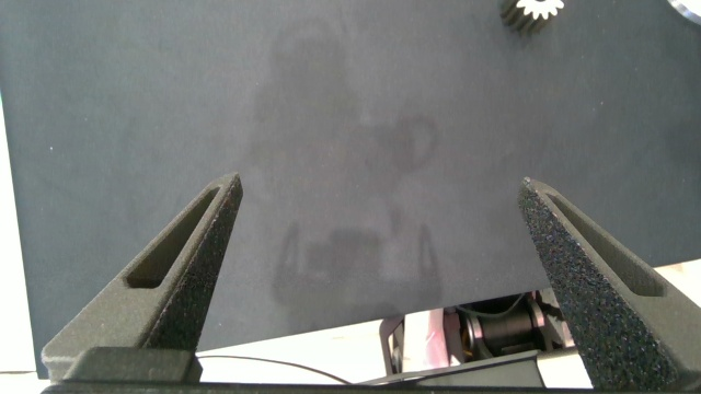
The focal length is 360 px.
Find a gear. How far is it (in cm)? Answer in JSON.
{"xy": [521, 20], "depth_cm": 29.3}
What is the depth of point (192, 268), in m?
0.084
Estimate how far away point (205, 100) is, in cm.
29.9
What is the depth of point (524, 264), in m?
0.296
